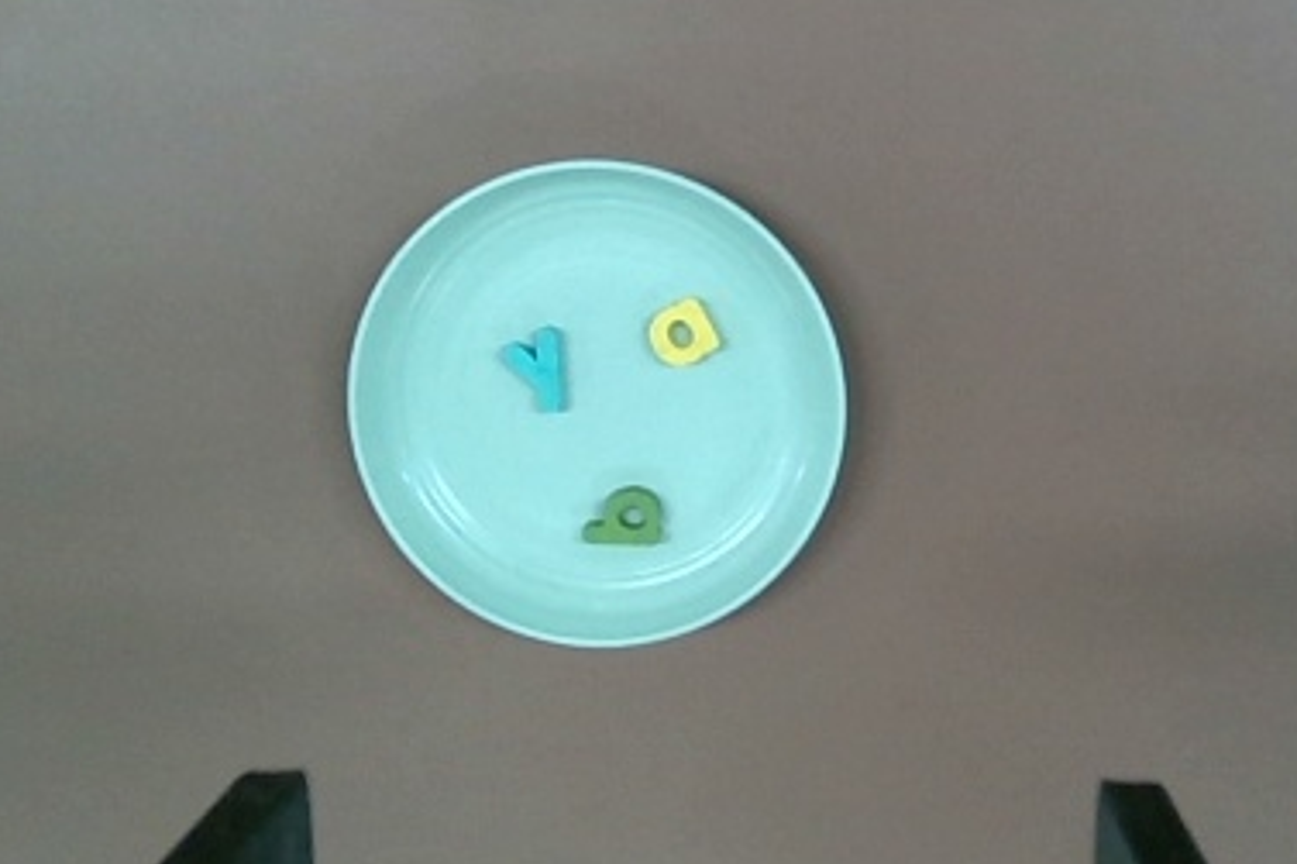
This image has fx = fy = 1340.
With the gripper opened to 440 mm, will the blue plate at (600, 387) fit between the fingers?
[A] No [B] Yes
B

